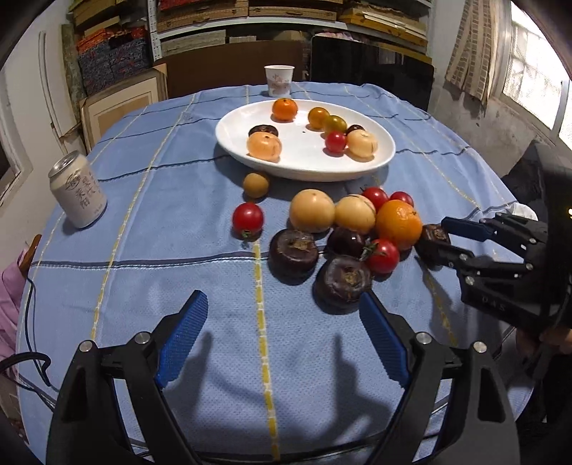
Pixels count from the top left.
After img = np.flipud(img), which side of the dark purple fruit at (344,241) is the tomato at (247,217) on, right or left?
A. right B. left

B

Seen from in front of a backlit sign showing this photo, does the tomato at (247,217) appear to the right or left of the dark purple fruit at (344,241)?
A. right B. left

B

